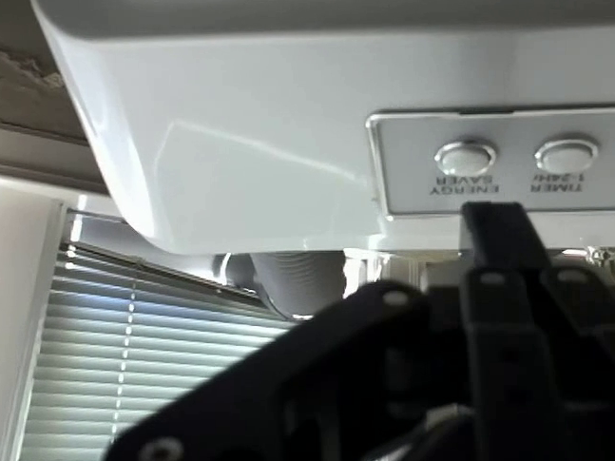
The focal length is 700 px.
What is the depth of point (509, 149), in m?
0.180
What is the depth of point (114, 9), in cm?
15.6
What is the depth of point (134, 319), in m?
1.133
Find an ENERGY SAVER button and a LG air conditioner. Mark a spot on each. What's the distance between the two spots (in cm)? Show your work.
ENERGY SAVER button: pixel (466, 161), depth ≈ 18.2 cm
LG air conditioner: pixel (253, 130), depth ≈ 17.8 cm
Difference in the image plane ≈ 5.6 cm
Depth difference = 18.2 - 17.8 = 0.4 cm
Total distance = sqrt(difference in the image plane^2 + depth difference^2) = sqrt(5.6^2 + 0.4^2) = 5.6 cm
